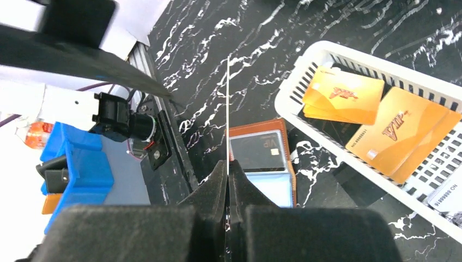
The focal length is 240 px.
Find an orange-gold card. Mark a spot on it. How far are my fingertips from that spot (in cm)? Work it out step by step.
Where the fingertips would meet: pixel (228, 163), depth ≈ 14.9 cm
Orange-gold card: pixel (344, 93), depth ≈ 29.1 cm
Ahead = object depth − fingertip depth = 29.1 − 14.9 = 14.2 cm
Right of the fingertips ≈ 14.1 cm
Down from the fingertips ≈ -6.9 cm
Straight-line distance = √(ahead² + right² + down²) = √(14.2² + 14.1² + (-6.9)²) = 21.2 cm
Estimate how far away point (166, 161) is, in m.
0.53
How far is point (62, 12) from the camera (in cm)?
12.2
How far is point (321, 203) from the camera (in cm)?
29.6
